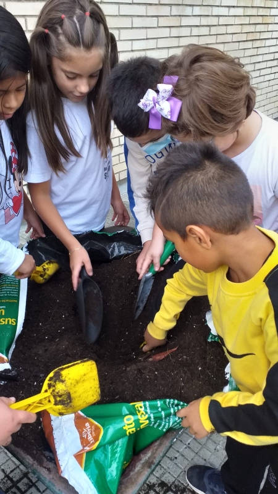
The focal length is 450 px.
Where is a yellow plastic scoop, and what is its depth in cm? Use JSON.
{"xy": [65, 390], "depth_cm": 92.9}
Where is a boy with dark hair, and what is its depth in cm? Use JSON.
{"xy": [138, 138], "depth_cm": 118.7}
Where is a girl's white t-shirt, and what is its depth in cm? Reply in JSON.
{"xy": [79, 175], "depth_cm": 141.0}
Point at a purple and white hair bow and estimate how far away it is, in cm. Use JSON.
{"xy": [161, 103], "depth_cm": 105.6}
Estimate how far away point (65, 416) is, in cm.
97.3
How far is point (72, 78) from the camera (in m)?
1.200
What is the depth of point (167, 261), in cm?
138.4
